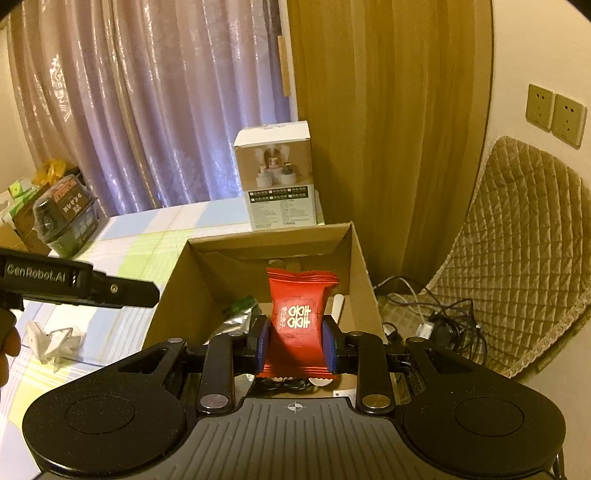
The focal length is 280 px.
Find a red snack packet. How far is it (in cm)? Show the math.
Position in the image: (300, 295)
Opposite edges: (298, 377), (304, 271)
Size in the image = √((304 - 298)² + (377 - 271)²) = 106 px
Physical size ≈ 5.8 cm
Distance = focal length · physical size / size in the image = 280 · 5.8 / 106 = 15.3 cm
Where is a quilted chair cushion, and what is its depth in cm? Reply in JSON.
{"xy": [520, 255], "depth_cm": 43.5}
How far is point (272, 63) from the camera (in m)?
1.106
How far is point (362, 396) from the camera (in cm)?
5.8
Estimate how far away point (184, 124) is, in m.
1.303
